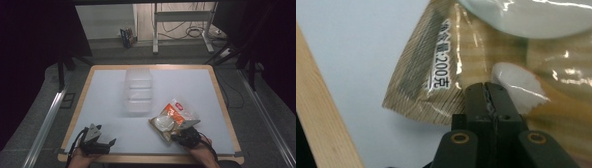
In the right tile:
1. Is it the spot at (399, 139) or the spot at (436, 116) that's farther from the camera?
the spot at (399, 139)
2. how far apart the bag @ (576, 68) and the spot at (344, 0)
Measure in inches. A rough figure will do.
6 in
3. Camera-to-spot at (357, 96) range (inches)? A rough figure will do.
6 in
4. Tell me the distance from the viewpoint to the spot at (346, 34). Measure in inches. A rough figure will do.
6 in
